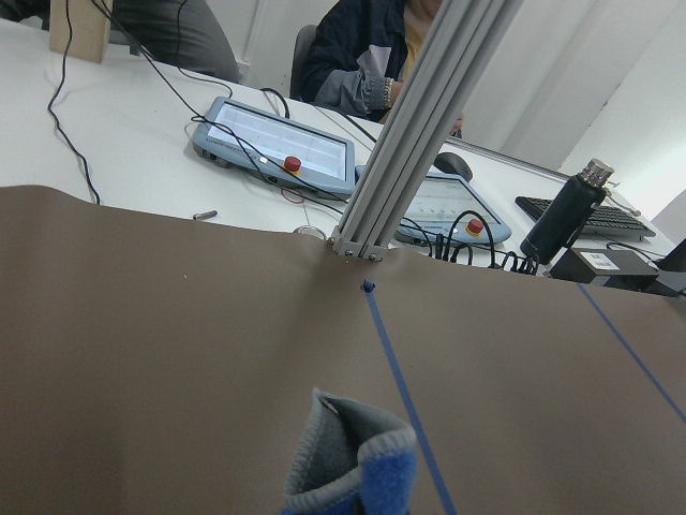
Relative to the camera, the point at (x=311, y=42) sits at a depth of 56.2 in.
Relative to the camera, the point at (x=517, y=176) sits at a depth of 55.1 in.
Relative to the camera, the point at (x=494, y=386) sits at a depth of 21.1 in.
Relative to the camera, the point at (x=107, y=493) sits at a depth of 12.6 in.
Relative to the camera, the point at (x=217, y=351) sits at a depth of 17.2 in.
Relative to the camera, the point at (x=657, y=348) sits at a depth of 28.9 in.
The distance from the point at (x=517, y=176) to the point at (x=296, y=220) is 32.2 in.
